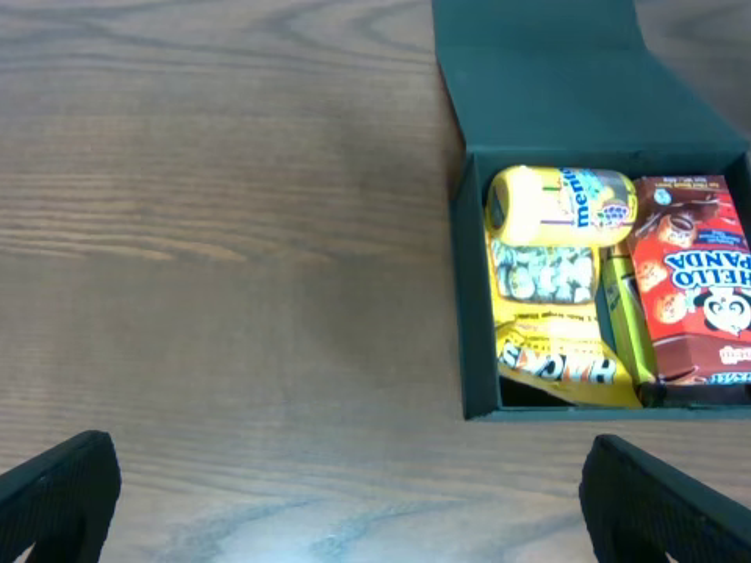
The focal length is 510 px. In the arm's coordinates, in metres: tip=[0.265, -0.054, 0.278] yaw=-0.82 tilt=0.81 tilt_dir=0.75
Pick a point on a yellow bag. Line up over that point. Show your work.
Yellow bag: pixel (554, 321)
Spot straight below the gripper: (344, 466)
Error right in the image ≈ 0.147 m
Error up in the image ≈ 0.097 m
Image right, in the arm's axes = (cos(yaw), sin(yaw)) = (cos(-0.82), sin(-0.82)) = (0.682, -0.731)
Image up, in the arm's axes = (-sin(yaw), cos(yaw)) = (0.731, 0.682)
Move = error right × image right + error up × image up = 0.147 × (0.682, -0.731) + 0.097 × (0.731, 0.682) = (0.171, -0.041) m
Target = tip + move = (0.265, -0.054) + (0.171, -0.041) = (0.436, -0.095) m
Length of the move = √(0.171² + (-0.041)²) = 0.176 m
Lined up before the move (within 0.02 m)? 0.176 ≥ 0.02, so no
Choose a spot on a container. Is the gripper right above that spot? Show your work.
Container: pixel (477, 282)
Spot straight below the gripper: (344, 466)
Error right in the image ≈ 0.090 m
Error up in the image ≈ 0.118 m
Image right, in the arm's axes = (cos(yaw), sin(yaw)) = (cos(-0.82), sin(-0.82)) = (0.682, -0.731)
Image up, in the arm's axes = (-sin(yaw), cos(yaw)) = (0.731, 0.682)
Move = error right × image right + error up × image up = 0.090 × (0.682, -0.731) + 0.118 × (0.731, 0.682) = (0.148, 0.015) m
Target = tip + move = (0.265, -0.054) + (0.148, 0.015) = (0.413, -0.039) m
Length of the move = √(0.148² + 0.015²) = 0.149 m
Lined up (within 0.02 m)? 0.149 ≥ 0.02, so no
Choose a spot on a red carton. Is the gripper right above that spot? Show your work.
Red carton: pixel (709, 282)
Spot straight below the gripper: (344, 466)
Error right in the image ≈ 0.233 m
Error up in the image ≈ 0.112 m
Image right, in the arm's axes = (cos(yaw), sin(yaw)) = (cos(-0.82), sin(-0.82)) = (0.682, -0.731)
Image up, in the arm's axes = (-sin(yaw), cos(yaw)) = (0.731, 0.682)
Move = error right × image right + error up × image up = 0.233 × (0.682, -0.731) + 0.112 × (0.731, 0.682) = (0.241, -0.094) m
Target = tip + move = (0.265, -0.054) + (0.241, -0.094) = (0.506, -0.148) m
Length of the move = √(0.241² + (-0.094)²) = 0.259 m
Lined up (within 0.02 m)? 0.259 ≥ 0.02, so no
